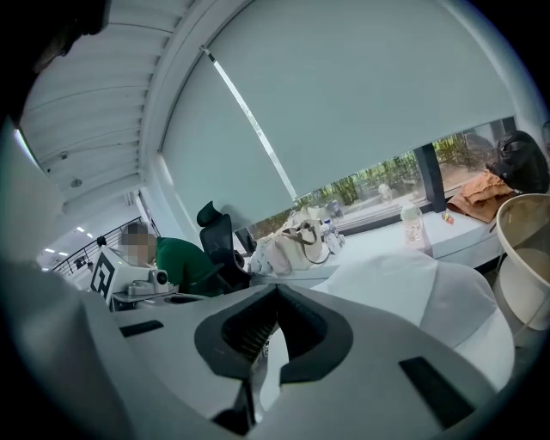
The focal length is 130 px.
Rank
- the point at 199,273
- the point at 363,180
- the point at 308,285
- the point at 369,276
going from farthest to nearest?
the point at 363,180 > the point at 308,285 > the point at 199,273 > the point at 369,276

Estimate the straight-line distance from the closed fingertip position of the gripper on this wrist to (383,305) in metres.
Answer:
0.588

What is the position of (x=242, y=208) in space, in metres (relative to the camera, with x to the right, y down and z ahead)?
(-0.311, -0.118, 1.134)

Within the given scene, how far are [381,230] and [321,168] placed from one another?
21.43 inches

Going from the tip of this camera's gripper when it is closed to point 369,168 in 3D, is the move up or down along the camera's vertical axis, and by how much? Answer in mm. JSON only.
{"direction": "up", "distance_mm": 334}

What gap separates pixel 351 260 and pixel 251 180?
85.9 cm

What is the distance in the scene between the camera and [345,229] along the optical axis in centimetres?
87.0

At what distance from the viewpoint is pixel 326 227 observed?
73.3 centimetres

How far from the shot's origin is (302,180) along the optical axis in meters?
0.783

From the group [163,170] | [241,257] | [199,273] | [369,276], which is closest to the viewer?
[369,276]

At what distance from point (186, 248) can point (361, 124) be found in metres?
1.240

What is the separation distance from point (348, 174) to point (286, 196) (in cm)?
41.7

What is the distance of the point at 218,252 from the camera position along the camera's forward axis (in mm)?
1083

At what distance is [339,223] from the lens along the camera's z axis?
1.002 meters

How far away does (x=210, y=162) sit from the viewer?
1108mm

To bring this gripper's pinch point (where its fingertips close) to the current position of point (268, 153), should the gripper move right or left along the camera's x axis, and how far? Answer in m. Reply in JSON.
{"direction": "left", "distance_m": 0.054}

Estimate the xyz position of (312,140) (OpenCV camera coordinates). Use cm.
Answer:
(19.7, -46.1, 65.4)

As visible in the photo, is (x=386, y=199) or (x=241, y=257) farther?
(x=241, y=257)

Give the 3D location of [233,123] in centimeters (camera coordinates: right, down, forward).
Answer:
(-34.0, -75.6, 82.8)

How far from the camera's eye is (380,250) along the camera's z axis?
57.2 cm

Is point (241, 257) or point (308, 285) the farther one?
point (241, 257)

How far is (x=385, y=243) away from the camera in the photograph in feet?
1.934

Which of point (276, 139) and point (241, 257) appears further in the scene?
point (241, 257)

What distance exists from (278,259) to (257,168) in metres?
0.651

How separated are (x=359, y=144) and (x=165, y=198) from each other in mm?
2415

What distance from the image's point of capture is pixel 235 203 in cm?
115.2

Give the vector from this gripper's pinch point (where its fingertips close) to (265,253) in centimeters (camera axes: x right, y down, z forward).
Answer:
(-6.8, 15.5, 71.2)
